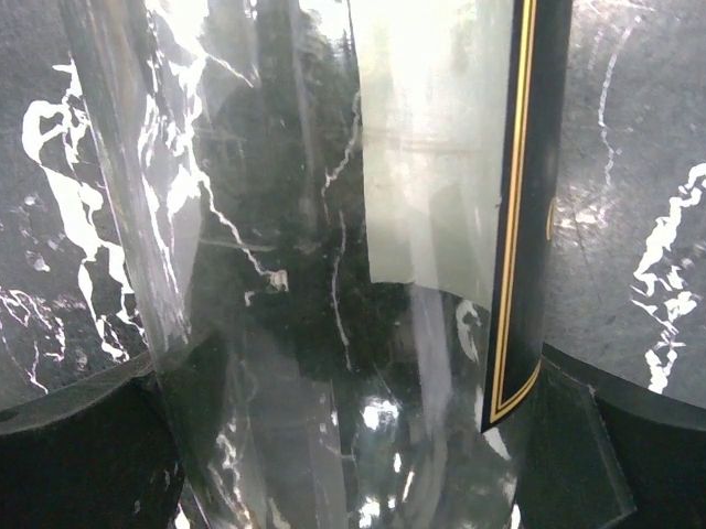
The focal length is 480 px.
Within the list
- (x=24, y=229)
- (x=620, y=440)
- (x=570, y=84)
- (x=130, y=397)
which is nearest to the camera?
(x=620, y=440)

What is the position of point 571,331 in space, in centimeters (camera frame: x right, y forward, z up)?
(6.9, 14.9, -2.1)

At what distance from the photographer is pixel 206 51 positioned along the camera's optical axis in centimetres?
8.2

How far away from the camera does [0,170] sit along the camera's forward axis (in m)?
0.158

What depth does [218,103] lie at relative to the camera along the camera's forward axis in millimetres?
85

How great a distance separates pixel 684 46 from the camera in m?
0.116

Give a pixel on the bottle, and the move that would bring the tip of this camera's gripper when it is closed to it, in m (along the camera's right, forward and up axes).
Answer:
(333, 220), offset (-0.004, -0.057, 0.029)

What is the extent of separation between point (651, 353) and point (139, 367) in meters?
0.147

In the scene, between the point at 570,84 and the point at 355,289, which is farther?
the point at 570,84

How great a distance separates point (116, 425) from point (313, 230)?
0.162ft

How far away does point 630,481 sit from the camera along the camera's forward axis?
68 mm

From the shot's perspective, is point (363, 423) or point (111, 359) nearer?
point (363, 423)

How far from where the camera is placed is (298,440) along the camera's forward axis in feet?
0.348

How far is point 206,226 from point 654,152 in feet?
0.381

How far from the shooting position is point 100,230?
161 mm

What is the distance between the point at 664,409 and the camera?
7.6cm

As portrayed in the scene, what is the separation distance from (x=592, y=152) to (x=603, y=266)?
3.4 centimetres

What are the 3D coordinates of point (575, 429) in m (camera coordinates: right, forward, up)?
(0.041, 0.086, -0.030)
